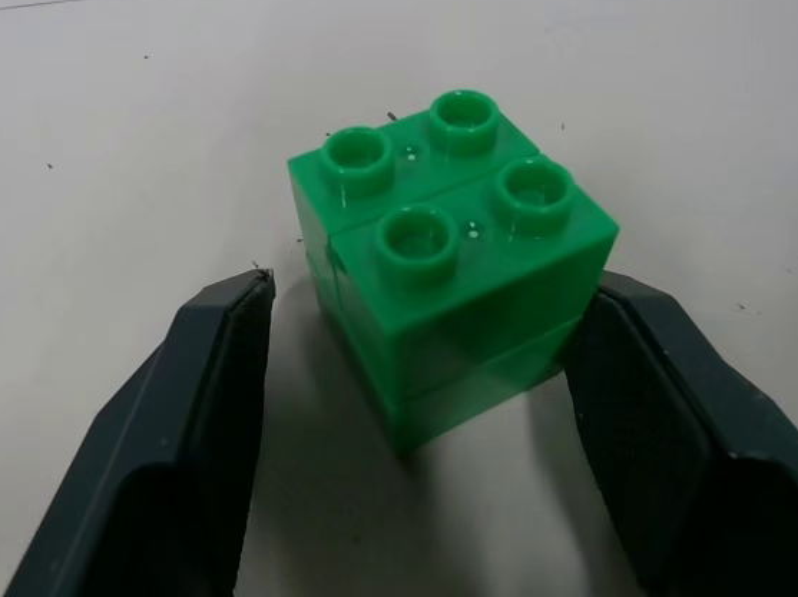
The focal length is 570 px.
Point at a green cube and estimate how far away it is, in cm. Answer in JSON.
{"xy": [457, 249], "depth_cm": 6.9}
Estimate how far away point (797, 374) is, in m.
0.092
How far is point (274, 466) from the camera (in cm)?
8.6
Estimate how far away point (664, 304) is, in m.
0.076
